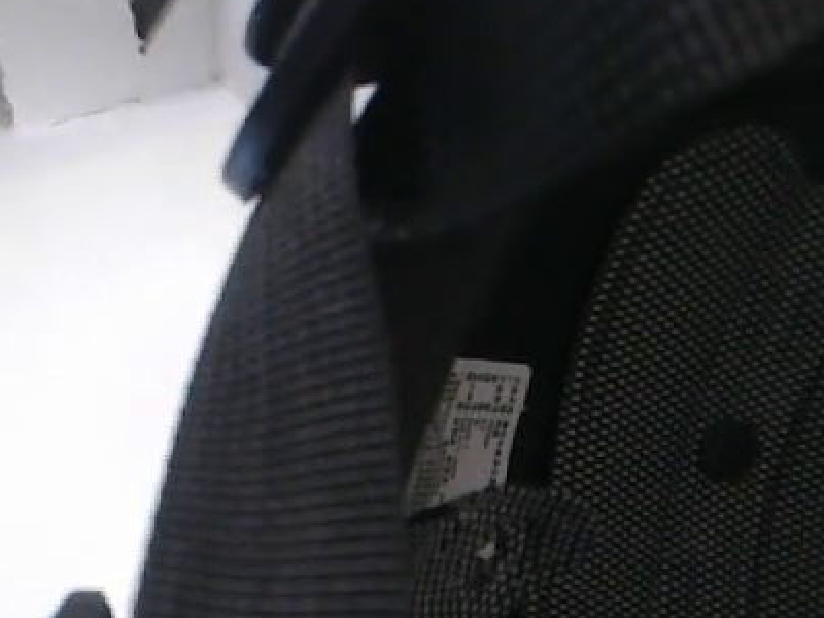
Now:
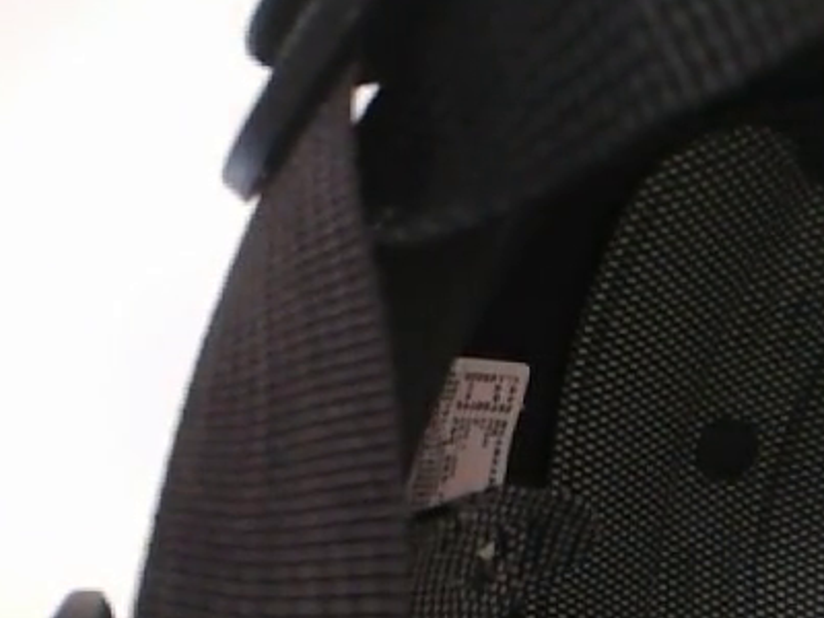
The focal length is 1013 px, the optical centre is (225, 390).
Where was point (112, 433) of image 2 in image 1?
out of view
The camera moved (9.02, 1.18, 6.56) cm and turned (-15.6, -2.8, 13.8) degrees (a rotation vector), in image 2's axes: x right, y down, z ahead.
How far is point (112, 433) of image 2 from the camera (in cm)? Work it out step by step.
In image 1: out of view, so can't triangulate
Depth ≈ 114.3 cm
